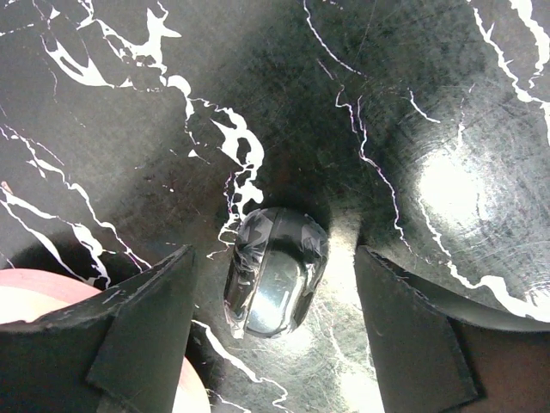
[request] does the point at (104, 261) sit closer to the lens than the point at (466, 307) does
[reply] no
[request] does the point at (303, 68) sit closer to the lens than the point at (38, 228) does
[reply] yes
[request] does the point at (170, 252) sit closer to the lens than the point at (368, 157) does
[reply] no
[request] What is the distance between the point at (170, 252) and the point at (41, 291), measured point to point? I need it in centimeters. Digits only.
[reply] 6.5
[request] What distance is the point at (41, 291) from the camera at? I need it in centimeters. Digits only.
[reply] 16.5
